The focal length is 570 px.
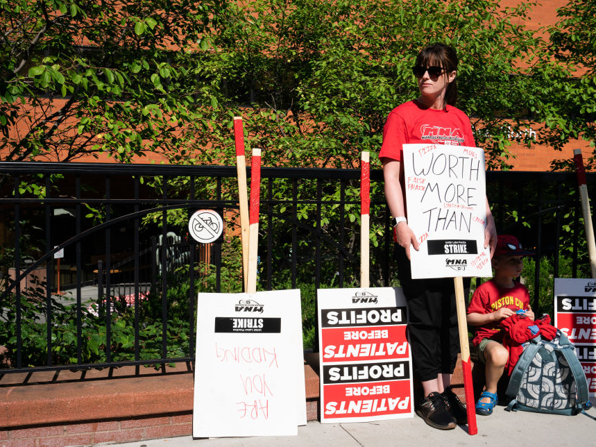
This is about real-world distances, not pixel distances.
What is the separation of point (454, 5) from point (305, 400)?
539cm

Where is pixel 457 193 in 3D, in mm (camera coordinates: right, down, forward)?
(937, -177, 3309)

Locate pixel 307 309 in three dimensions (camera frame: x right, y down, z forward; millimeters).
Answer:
(120, 1057, 6955)

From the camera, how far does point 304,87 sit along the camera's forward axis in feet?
25.4

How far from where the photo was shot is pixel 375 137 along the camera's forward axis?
6.31 meters

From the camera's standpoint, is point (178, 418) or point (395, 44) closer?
point (178, 418)

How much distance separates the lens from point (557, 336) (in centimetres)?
351

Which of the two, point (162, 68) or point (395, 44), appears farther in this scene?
point (395, 44)

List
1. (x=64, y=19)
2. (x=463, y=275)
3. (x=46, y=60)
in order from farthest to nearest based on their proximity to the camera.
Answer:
(x=64, y=19)
(x=46, y=60)
(x=463, y=275)

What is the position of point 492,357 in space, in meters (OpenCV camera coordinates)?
(1.20, 0.83, 3.47)

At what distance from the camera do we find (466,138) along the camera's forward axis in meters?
3.41

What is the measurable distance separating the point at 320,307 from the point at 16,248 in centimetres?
177

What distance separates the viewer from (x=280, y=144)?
6668 millimetres

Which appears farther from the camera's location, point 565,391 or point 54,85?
point 54,85

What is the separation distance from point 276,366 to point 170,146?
332cm

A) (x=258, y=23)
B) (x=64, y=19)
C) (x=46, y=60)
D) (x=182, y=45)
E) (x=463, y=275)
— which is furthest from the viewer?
(x=258, y=23)

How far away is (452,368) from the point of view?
11.5ft

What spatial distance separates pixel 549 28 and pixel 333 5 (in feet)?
9.91

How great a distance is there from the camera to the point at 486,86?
7.09m

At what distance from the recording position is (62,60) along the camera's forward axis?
443 centimetres

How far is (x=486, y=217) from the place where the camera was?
3.41m

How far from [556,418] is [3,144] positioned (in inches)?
190

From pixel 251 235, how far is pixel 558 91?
579 centimetres
